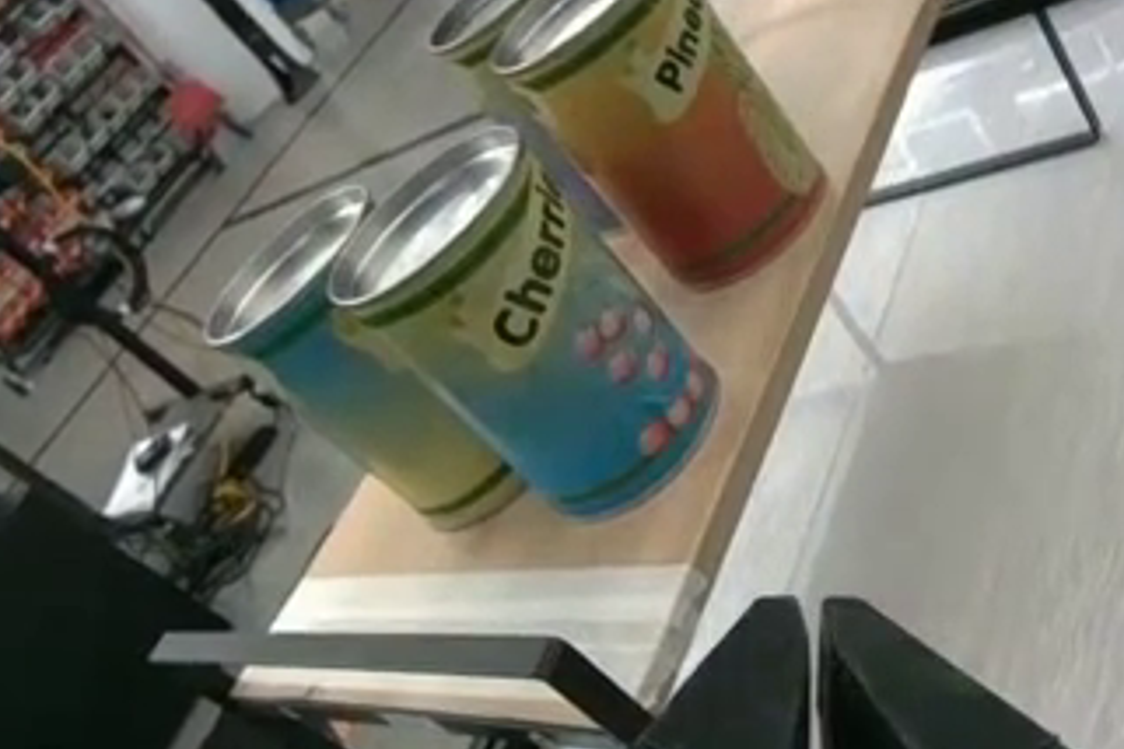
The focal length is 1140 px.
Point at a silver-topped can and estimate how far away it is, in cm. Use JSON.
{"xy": [365, 404], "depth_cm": 35.0}
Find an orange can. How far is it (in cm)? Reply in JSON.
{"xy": [621, 57], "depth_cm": 33.0}
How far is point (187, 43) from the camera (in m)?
5.152
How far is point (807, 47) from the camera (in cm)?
47.5
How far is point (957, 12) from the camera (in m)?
0.705
